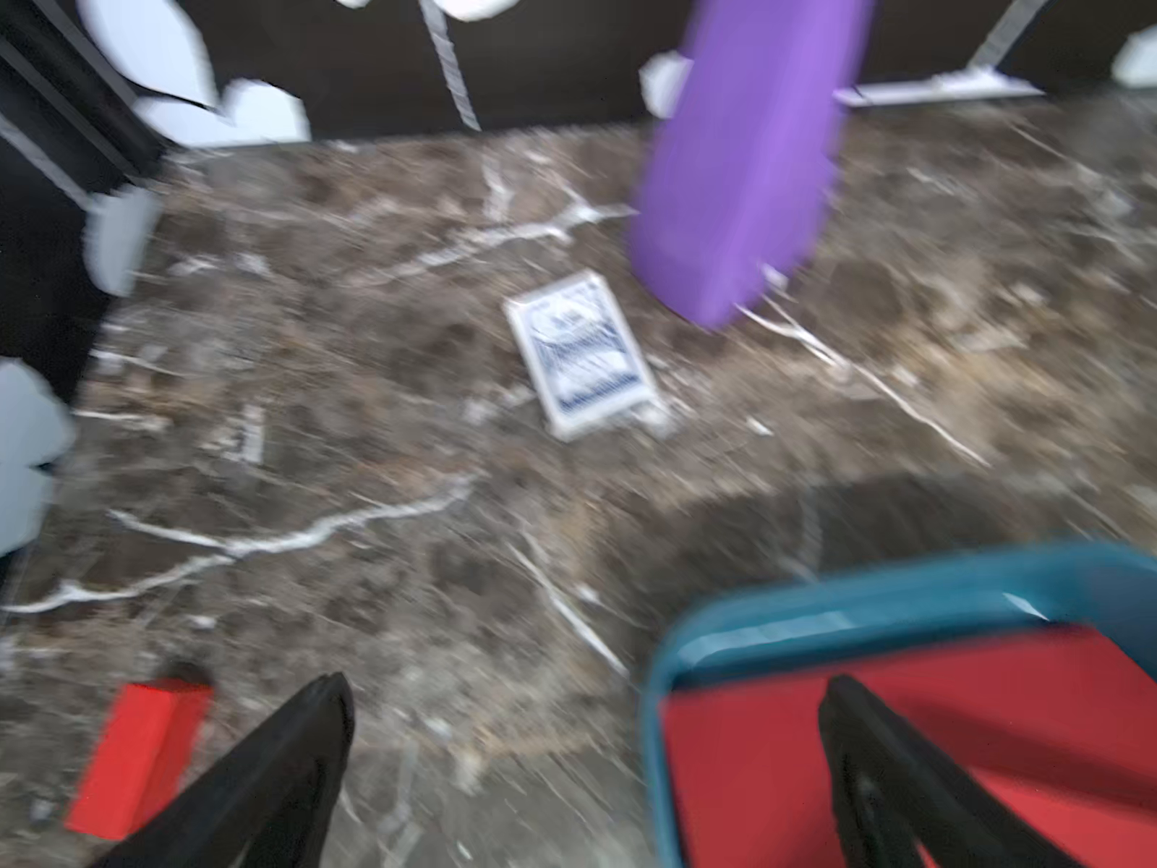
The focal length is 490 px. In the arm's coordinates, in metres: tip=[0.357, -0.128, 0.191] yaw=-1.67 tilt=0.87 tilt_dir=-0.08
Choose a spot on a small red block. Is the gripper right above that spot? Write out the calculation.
Small red block: at (142, 751)
Going straight down, the gripper lands at: (582, 659)
Gap right in the image: about -0.212 m
Gap up in the image: about -0.036 m
Image right, in the arm's axes = (cos(yaw), sin(yaw)) = (cos(-1.67), sin(-1.67)) = (-0.099, -0.995)
Image up, in the arm's axes = (-sin(yaw), cos(yaw)) = (0.995, -0.099)
Move = gap right * image right + gap up * image up = -0.212 * (-0.099, -0.995) + (-0.036) * (0.995, -0.099) = (-0.015, 0.215) m
New position = tip + move = (0.357, -0.128) + (-0.015, 0.215) = (0.342, 0.087) m
Length of the move = sqrt((-0.015)^2 + 0.215^2) = 0.216 m
Lined up (within 0.02 m)? 0.216 >= 0.02, so no
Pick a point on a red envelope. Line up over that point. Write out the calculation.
Red envelope: at (1017, 713)
Going straight down, the gripper lands at: (582, 659)
Gap right in the image: about 0.188 m
Gap up in the image: about -0.020 m
Image right, in the arm's axes = (cos(yaw), sin(yaw)) = (cos(-1.67), sin(-1.67)) = (-0.099, -0.995)
Image up, in the arm's axes = (-sin(yaw), cos(yaw)) = (0.995, -0.099)
Move = gap right * image right + gap up * image up = 0.188 * (-0.099, -0.995) + (-0.020) * (0.995, -0.099) = (-0.039, -0.185) m
New position = tip + move = (0.357, -0.128) + (-0.039, -0.185) = (0.318, -0.313) m
Length of the move = sqrt((-0.039)^2 + (-0.185)^2) = 0.189 m
Lined up to begin with (within 0.02 m)? 0.189 >= 0.02, so no
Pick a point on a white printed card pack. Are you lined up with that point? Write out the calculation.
White printed card pack: at (576, 353)
Going straight down, the gripper lands at: (582, 659)
Gap right in the image: about -0.001 m
Gap up in the image: about 0.167 m
Image right, in the arm's axes = (cos(yaw), sin(yaw)) = (cos(-1.67), sin(-1.67)) = (-0.099, -0.995)
Image up, in the arm's axes = (-sin(yaw), cos(yaw)) = (0.995, -0.099)
Move = gap right * image right + gap up * image up = -0.001 * (-0.099, -0.995) + 0.167 * (0.995, -0.099) = (0.166, -0.016) m
New position = tip + move = (0.357, -0.128) + (0.166, -0.016) = (0.523, -0.144) m
Length of the move = sqrt(0.166^2 + (-0.016)^2) = 0.167 m
Lined up (within 0.02 m)? 0.167 >= 0.02, so no
